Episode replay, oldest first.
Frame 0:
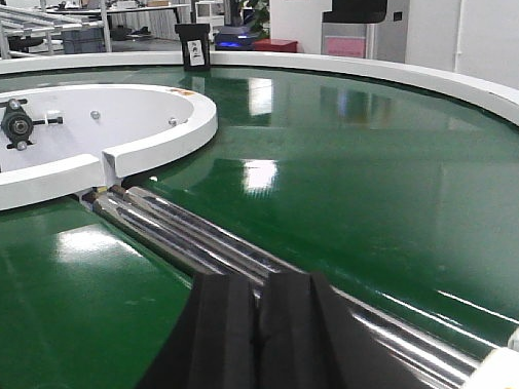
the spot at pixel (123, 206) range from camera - 59.1 centimetres
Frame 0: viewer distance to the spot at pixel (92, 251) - 49.4 centimetres
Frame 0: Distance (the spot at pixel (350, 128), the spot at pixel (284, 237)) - 41.0 centimetres
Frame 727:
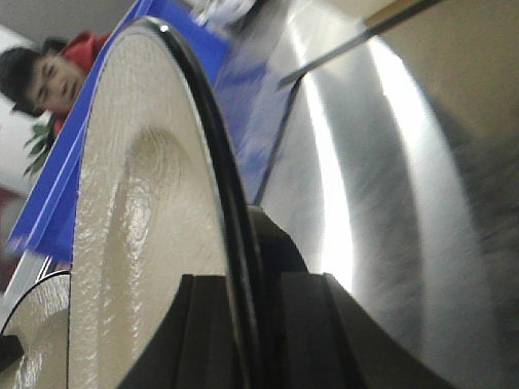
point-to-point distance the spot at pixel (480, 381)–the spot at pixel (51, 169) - 75.0 centimetres
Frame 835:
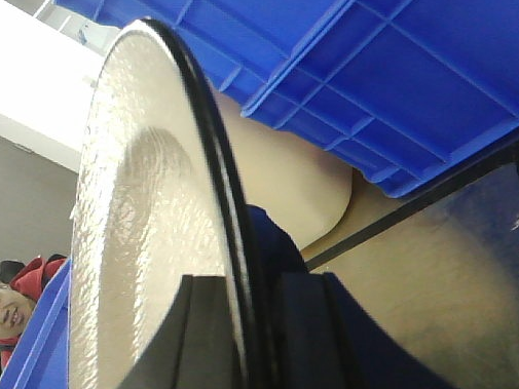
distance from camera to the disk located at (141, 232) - 23.0 centimetres
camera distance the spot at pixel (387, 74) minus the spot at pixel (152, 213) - 12.0 centimetres
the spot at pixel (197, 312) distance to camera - 10.3 centimetres
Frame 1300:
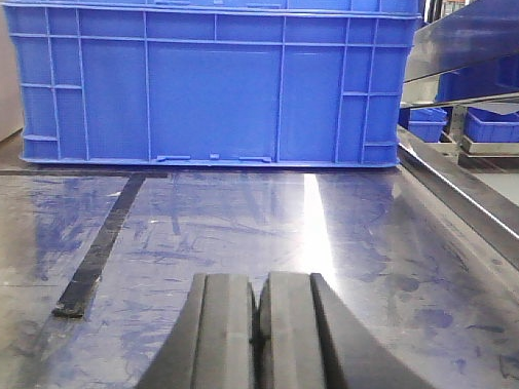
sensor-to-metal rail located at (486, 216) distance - 41.2 centimetres
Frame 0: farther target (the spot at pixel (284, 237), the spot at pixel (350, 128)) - the spot at pixel (350, 128)
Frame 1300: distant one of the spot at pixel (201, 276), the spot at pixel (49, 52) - the spot at pixel (49, 52)
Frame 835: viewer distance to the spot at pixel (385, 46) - 32.1 centimetres
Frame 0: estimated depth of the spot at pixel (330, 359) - 8.7 centimetres
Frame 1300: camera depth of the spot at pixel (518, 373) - 25.7 centimetres
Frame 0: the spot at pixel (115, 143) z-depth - 111.7 centimetres
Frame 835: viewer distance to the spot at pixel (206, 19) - 34.3 centimetres
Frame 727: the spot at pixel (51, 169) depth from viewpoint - 83.0 centimetres
